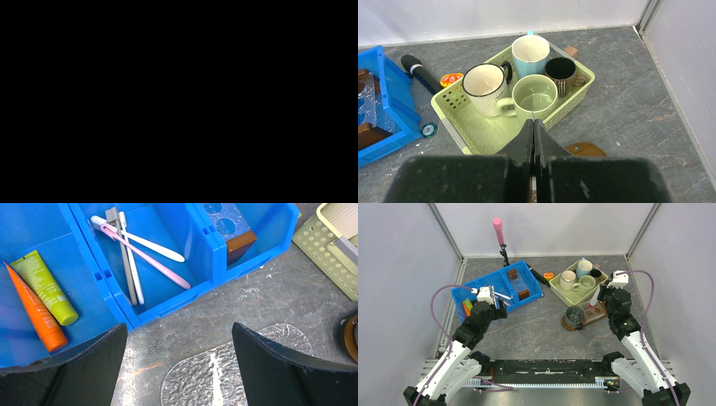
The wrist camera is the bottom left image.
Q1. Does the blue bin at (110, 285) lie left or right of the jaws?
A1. left

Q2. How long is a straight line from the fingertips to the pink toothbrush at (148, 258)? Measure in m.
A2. around 0.211 m

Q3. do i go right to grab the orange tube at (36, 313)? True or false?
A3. false

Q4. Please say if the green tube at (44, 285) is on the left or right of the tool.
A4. left

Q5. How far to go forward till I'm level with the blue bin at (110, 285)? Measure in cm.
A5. around 7.5 cm

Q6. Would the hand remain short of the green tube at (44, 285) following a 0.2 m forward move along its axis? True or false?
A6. false

